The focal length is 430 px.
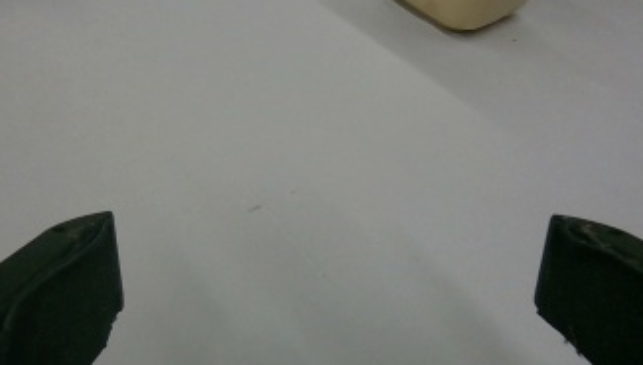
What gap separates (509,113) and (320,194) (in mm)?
127

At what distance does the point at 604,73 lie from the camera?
288mm

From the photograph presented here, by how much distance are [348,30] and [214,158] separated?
0.462 feet

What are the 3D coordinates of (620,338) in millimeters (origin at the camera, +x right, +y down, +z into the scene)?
(51, 27, 75)

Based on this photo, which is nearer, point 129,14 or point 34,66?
point 34,66

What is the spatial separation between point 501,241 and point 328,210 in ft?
0.250

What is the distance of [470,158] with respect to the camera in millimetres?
221

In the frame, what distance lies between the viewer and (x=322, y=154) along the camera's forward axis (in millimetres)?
209

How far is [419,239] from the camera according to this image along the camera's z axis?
18.4 cm

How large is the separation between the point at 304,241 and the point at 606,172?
0.162 meters

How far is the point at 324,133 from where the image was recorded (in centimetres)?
21.9

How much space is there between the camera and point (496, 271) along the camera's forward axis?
179mm

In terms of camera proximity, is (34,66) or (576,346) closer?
(576,346)

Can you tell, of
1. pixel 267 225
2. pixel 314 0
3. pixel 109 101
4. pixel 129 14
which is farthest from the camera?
pixel 314 0

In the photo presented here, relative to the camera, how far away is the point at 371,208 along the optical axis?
192 millimetres

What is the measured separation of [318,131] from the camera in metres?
0.220

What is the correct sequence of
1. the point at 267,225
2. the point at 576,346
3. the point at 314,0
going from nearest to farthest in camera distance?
the point at 576,346 → the point at 267,225 → the point at 314,0

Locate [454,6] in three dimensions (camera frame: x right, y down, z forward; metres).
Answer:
(0.084, -0.111, 0.281)

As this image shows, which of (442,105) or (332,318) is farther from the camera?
(442,105)

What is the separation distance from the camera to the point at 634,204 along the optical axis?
0.215m

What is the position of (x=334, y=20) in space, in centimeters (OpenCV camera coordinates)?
(0.8, -10.8, 29.2)

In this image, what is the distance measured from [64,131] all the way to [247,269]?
0.379ft

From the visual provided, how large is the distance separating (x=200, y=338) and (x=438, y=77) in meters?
0.200
